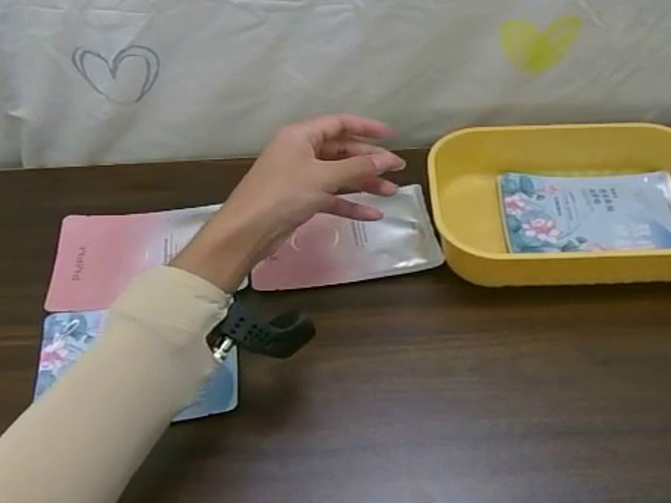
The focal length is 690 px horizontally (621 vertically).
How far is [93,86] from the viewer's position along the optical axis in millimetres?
634

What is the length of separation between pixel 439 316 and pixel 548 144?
0.741 feet

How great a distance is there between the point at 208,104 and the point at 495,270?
319 mm

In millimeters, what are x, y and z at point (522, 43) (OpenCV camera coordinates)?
(172, -212, 609)

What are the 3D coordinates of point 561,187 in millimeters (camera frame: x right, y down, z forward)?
(211, -66, 631)

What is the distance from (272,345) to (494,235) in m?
0.244

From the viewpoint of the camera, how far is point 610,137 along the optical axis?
2.105 ft

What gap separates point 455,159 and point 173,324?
0.354 m

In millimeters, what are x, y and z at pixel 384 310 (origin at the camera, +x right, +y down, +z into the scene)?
(41, 54, 589)

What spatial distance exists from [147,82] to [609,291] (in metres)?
0.459

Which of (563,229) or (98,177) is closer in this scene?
(563,229)

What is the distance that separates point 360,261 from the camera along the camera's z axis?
0.603m

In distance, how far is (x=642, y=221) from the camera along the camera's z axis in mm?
594

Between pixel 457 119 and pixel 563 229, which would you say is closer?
pixel 563 229

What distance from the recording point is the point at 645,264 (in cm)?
55.5

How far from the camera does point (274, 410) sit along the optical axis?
522 mm

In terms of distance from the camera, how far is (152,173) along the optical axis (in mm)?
734

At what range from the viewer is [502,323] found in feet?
1.871

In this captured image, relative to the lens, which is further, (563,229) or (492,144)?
(492,144)

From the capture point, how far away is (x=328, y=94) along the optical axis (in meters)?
0.651

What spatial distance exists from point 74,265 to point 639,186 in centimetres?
51.4
